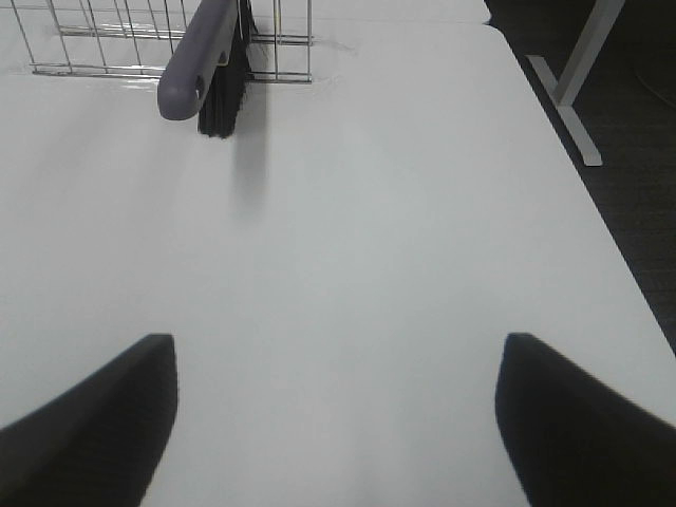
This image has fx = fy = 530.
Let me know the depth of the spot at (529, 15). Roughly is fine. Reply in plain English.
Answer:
Relative to the camera, the spot at (529, 15) sits at a depth of 232 cm.
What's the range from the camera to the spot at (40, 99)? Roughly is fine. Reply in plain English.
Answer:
Relative to the camera, the spot at (40, 99) sits at a depth of 53 cm.
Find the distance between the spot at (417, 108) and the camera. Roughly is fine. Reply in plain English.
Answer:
The range from the camera to the spot at (417, 108) is 58 cm.
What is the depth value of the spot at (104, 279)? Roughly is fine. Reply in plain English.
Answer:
The spot at (104, 279) is at a depth of 40 cm.
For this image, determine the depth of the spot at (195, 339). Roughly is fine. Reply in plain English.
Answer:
The spot at (195, 339) has a depth from the camera of 38 cm.
